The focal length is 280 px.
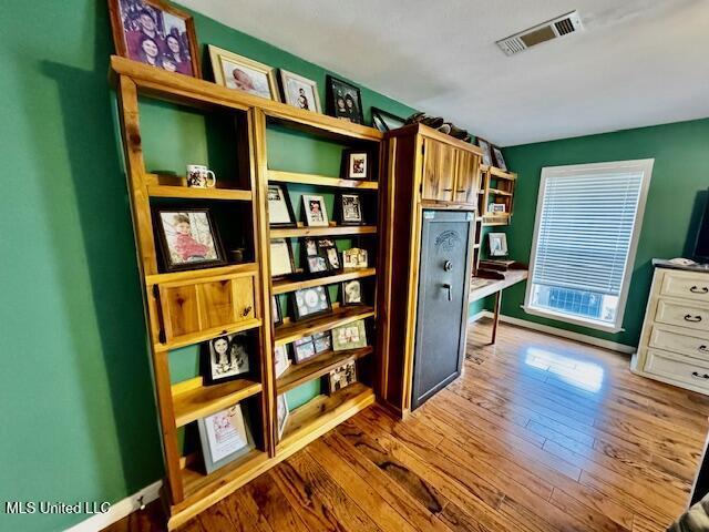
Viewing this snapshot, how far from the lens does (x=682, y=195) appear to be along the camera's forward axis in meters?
2.65

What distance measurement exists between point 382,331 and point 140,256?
59.1 inches

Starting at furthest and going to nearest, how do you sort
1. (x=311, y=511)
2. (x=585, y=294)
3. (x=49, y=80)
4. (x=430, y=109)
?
(x=585, y=294)
(x=430, y=109)
(x=311, y=511)
(x=49, y=80)

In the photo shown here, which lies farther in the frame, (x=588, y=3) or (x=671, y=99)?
(x=671, y=99)

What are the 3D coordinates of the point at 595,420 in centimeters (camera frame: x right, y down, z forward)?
(178, 114, 203)

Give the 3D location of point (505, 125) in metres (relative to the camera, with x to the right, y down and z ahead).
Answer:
(1.56, -1.45, 2.84)

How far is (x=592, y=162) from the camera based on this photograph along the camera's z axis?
10.1 ft

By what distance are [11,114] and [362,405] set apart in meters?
2.31

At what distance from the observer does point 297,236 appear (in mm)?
1611

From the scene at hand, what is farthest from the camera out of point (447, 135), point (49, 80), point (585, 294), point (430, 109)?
point (585, 294)

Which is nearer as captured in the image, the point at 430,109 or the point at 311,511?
the point at 311,511

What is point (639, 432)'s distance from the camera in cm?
191

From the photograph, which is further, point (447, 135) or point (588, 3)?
point (447, 135)

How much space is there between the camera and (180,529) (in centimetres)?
129

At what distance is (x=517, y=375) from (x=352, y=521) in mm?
2008

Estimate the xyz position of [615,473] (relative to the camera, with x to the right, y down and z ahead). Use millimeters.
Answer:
(1522, 1212, 1605)

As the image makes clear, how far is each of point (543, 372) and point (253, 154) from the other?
3.07 metres

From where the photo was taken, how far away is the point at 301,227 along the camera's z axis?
157cm

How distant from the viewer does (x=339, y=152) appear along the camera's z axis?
6.33 feet

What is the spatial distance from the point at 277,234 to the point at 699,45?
242 cm

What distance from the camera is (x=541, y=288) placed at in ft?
12.0

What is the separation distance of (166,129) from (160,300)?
2.57 feet

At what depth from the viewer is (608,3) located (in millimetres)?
1174
